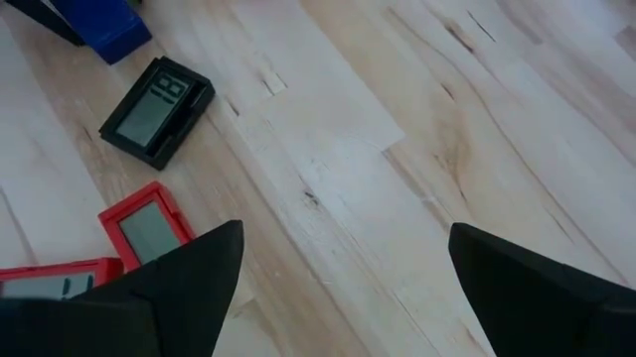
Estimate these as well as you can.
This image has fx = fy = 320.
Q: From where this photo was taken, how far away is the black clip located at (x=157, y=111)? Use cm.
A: 19.1 cm.
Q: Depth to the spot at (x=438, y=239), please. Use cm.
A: Approximately 19.1 cm.
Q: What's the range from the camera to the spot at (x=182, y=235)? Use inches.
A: It's about 6.8 in away.
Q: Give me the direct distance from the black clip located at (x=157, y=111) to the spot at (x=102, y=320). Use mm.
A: I get 169 mm.
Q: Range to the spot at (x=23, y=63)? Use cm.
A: It's roughly 20.7 cm from the lens.
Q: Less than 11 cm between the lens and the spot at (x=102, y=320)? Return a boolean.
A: true
